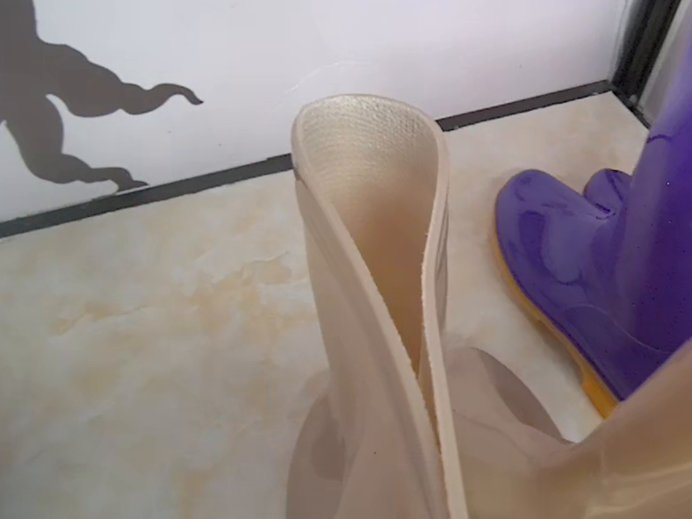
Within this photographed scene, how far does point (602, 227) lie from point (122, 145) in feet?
1.297

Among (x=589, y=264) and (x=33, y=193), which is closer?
(x=589, y=264)

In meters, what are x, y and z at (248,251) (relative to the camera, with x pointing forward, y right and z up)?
(0.493, -0.072, 0.005)

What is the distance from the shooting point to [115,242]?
0.498 metres

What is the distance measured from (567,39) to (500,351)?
395 millimetres

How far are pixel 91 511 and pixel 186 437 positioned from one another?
0.062m

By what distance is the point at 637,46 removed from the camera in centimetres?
66.0

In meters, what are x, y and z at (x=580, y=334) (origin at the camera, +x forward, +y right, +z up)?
(0.404, 0.172, -0.051)

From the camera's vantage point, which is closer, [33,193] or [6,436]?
[6,436]

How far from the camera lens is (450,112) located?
2.144ft

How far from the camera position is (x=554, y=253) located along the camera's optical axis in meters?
0.425

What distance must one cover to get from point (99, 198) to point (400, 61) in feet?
0.969

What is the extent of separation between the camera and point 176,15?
0.494 meters

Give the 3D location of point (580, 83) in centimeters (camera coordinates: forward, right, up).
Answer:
(69.9, 29.3, 20.3)

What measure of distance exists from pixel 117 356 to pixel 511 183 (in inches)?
12.65

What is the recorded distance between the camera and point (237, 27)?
514 mm

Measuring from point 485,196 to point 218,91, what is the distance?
247 mm

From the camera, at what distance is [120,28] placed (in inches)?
19.19

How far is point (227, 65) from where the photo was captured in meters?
0.532

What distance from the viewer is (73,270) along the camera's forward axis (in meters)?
0.482
